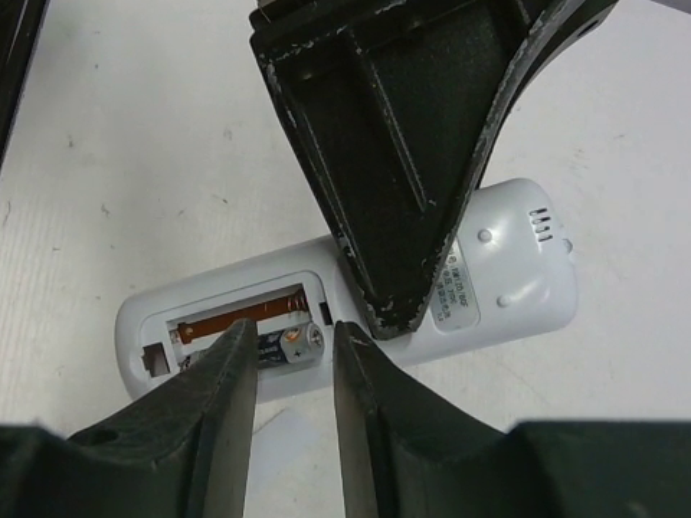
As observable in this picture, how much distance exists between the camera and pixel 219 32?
1.419 feet

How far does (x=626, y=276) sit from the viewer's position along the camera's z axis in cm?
50.9

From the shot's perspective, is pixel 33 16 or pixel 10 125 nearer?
pixel 10 125

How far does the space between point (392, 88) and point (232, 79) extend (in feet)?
1.00

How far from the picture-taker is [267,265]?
17.3cm

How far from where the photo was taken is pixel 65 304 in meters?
0.33

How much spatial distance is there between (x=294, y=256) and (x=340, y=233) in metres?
0.02

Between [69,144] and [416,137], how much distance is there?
0.970 feet

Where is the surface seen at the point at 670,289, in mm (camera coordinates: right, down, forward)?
(289, 28, 524)

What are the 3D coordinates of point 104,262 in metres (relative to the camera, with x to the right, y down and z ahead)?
(-0.152, 0.002, 0.346)

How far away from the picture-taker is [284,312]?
0.17 metres

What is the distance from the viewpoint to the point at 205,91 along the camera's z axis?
0.41 metres

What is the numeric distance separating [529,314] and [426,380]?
25.5 centimetres

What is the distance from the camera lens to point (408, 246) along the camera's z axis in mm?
151

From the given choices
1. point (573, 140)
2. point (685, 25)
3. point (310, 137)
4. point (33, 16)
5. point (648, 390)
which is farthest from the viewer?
point (685, 25)

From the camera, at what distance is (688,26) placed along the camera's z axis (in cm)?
67.3

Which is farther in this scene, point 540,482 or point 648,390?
point 648,390

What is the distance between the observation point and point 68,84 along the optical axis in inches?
14.75

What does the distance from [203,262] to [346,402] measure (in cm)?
27.7

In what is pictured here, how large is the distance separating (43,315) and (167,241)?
0.09m

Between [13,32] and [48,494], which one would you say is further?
[13,32]

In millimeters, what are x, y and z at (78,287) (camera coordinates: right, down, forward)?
(-164, 17, 336)

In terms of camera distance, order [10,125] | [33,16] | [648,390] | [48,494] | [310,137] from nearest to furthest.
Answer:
[48,494], [310,137], [10,125], [33,16], [648,390]
